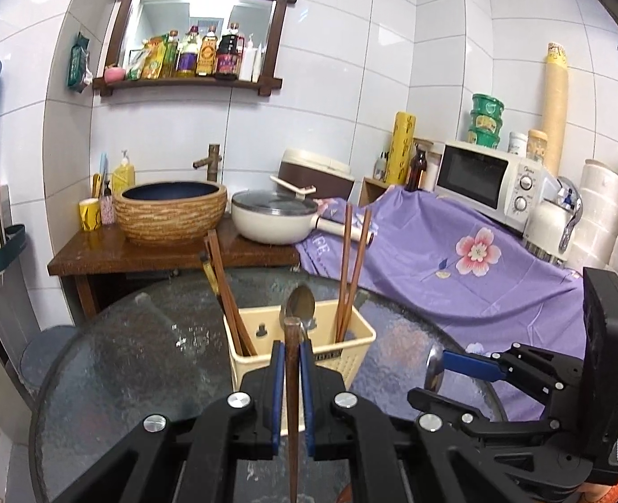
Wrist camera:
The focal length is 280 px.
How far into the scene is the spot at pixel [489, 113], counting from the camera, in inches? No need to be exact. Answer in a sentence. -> The spot at pixel [489, 113] has a depth from the camera of 32 inches.
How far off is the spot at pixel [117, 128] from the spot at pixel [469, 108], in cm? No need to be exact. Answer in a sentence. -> The 3D distance between the spot at pixel [469, 108] and the spot at pixel [117, 128] comes to 152 centimeters.
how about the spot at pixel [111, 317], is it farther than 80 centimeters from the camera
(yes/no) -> No
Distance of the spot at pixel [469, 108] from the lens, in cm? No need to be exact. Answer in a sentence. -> Along the camera's viewing axis, the spot at pixel [469, 108] is 97 centimeters out.
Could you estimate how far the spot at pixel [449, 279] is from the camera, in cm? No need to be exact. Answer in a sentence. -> Measured from the camera, the spot at pixel [449, 279] is 78 centimeters away.
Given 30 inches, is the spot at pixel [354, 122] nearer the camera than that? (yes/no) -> No
